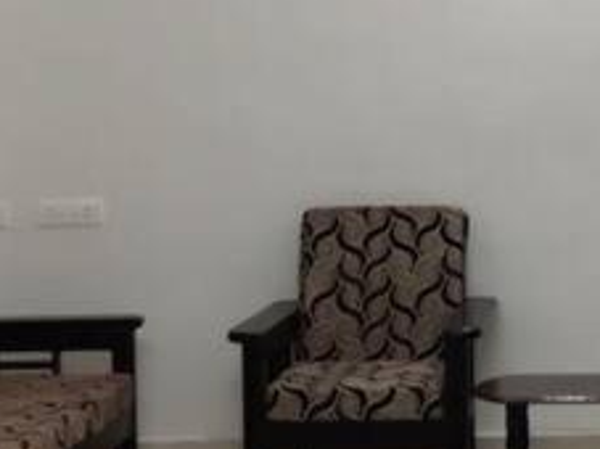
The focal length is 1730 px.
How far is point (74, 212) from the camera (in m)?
5.781
